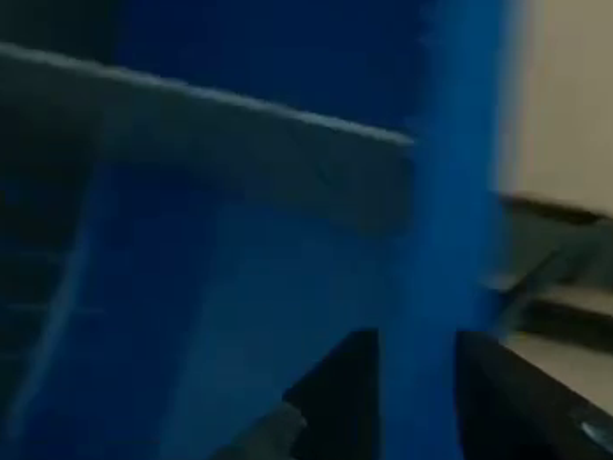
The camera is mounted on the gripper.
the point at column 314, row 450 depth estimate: 6.3 cm
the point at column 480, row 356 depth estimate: 8.8 cm
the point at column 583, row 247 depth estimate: 32.2 cm
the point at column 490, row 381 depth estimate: 8.1 cm
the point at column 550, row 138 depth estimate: 33.6 cm
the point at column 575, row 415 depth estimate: 6.7 cm
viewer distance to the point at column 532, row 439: 6.7 cm
